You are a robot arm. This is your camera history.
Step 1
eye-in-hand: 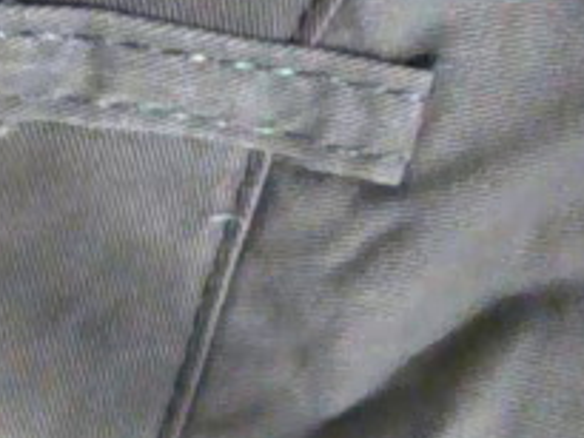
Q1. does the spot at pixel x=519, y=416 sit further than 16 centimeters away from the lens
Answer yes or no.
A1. no

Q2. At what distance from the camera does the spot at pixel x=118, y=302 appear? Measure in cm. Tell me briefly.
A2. Depth: 9.7 centimeters.

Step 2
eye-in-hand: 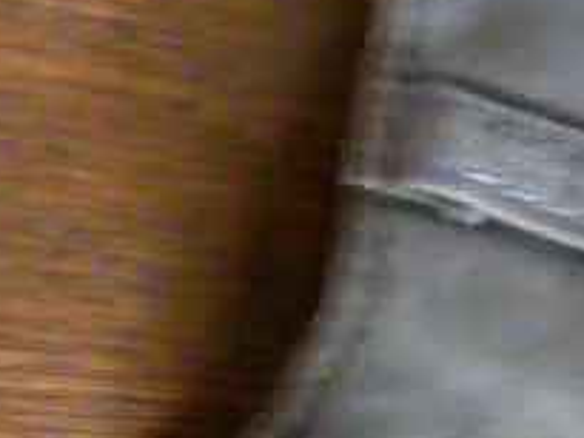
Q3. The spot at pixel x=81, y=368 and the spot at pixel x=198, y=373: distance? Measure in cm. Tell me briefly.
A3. Estimated: 1.2 centimeters.

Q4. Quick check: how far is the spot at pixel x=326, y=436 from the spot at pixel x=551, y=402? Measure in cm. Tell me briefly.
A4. Somewhere around 2.5 centimeters.

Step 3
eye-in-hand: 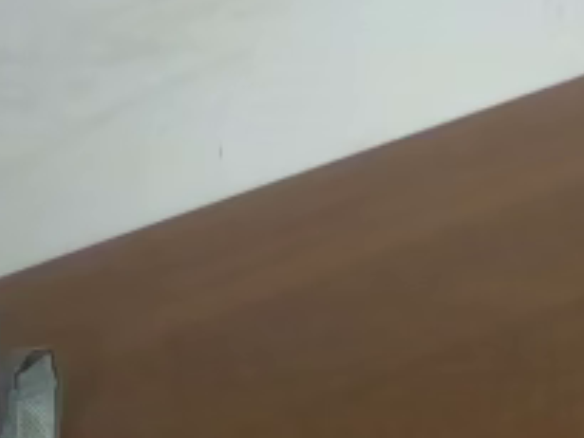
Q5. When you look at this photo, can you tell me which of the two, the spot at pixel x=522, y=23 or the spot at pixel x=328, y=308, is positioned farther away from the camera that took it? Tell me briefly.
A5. Probably the spot at pixel x=522, y=23.

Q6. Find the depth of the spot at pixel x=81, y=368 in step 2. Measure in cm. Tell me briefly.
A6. Maybe 9.2 centimeters.

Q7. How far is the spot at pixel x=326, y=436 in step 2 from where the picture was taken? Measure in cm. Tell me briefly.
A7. Roughly 9.7 centimeters.

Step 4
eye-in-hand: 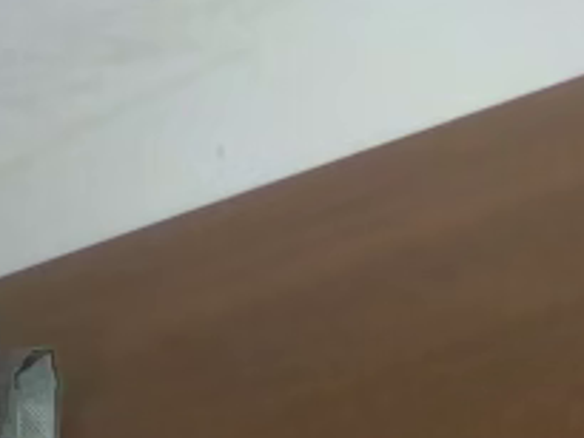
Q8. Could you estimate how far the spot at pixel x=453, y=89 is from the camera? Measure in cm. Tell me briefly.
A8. Close to 67.3 centimeters.

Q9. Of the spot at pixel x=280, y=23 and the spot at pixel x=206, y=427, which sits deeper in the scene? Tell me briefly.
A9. That's the spot at pixel x=280, y=23.

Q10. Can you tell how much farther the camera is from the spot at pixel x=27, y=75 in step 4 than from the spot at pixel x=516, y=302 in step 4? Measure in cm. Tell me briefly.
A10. Close to 12.9 centimeters.

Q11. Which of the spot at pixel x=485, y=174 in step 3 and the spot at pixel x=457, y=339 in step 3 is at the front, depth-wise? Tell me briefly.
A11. That's the spot at pixel x=457, y=339 in step 3.

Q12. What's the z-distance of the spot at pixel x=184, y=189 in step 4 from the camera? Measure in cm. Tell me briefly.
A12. Around 63.6 centimeters.

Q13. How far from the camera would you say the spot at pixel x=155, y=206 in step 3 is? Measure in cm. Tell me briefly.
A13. Estimated at 63.5 centimeters.

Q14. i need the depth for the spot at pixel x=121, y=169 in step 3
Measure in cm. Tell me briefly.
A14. It's about 61.7 centimeters away.

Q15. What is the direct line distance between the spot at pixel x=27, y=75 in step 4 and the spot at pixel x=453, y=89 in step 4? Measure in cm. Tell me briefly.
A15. The distance is about 29.5 centimeters.

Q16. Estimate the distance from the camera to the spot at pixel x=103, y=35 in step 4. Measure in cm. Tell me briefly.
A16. I'd estimate 58.6 centimeters.

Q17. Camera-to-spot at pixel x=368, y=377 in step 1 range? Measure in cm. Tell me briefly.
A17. About 10.5 centimeters from the camera.

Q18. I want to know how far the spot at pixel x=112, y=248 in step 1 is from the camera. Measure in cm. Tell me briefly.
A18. Approximately 9.5 centimeters.

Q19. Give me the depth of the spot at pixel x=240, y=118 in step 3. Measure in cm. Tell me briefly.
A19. Depth: 63.1 centimeters.

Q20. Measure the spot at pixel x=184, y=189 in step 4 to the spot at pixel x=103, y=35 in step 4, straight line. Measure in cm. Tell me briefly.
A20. The distance is about 11.5 centimeters.

